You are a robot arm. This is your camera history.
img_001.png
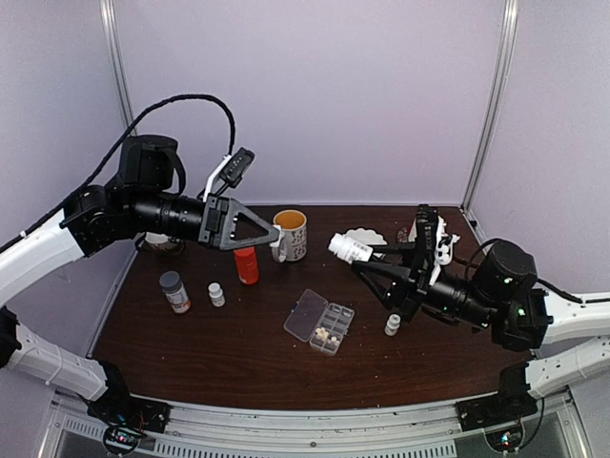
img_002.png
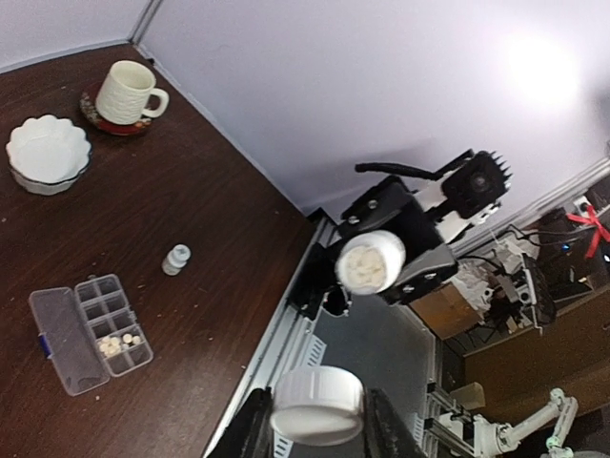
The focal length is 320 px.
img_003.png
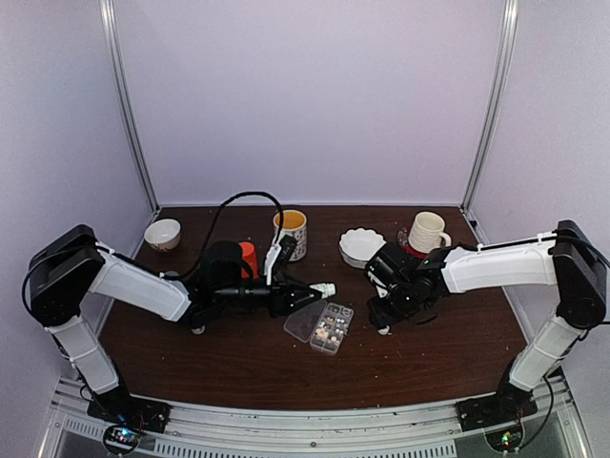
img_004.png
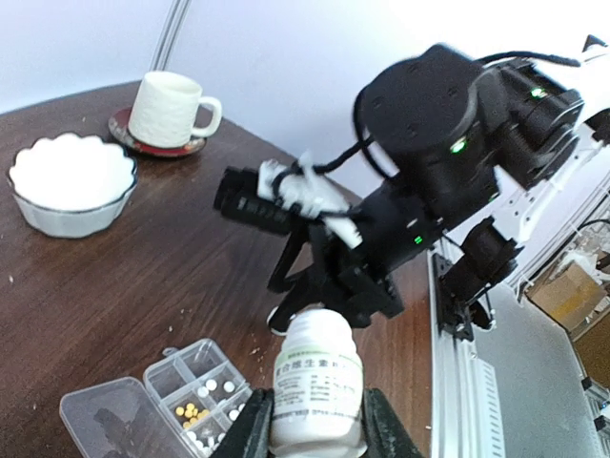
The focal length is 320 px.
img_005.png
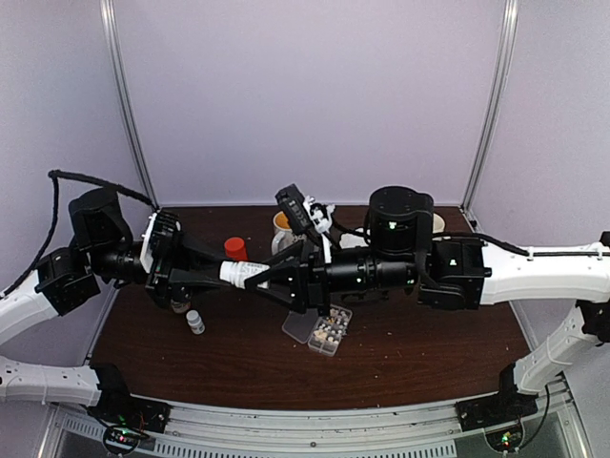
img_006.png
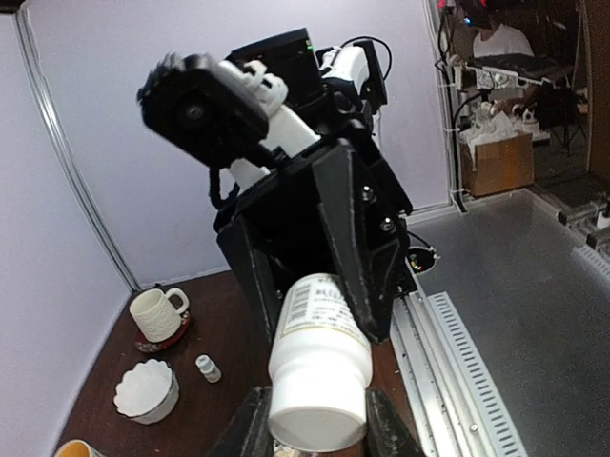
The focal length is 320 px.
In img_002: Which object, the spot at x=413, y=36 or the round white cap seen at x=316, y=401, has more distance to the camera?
My answer is the spot at x=413, y=36.
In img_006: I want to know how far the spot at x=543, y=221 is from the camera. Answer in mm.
Approximately 655 mm.
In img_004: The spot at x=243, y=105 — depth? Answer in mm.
Estimated at 661 mm.
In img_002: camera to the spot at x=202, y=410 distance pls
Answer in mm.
Roughly 383 mm from the viewpoint.
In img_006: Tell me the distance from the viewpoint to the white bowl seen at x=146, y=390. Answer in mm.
516 mm from the camera.
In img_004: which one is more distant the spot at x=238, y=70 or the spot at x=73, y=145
The farther one is the spot at x=238, y=70.
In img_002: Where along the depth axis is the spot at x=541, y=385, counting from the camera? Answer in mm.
Somewhere near 1978 mm.
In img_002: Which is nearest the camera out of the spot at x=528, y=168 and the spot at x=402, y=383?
It looks like the spot at x=528, y=168 is nearer.
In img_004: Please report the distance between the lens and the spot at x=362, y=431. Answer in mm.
About 76 mm.
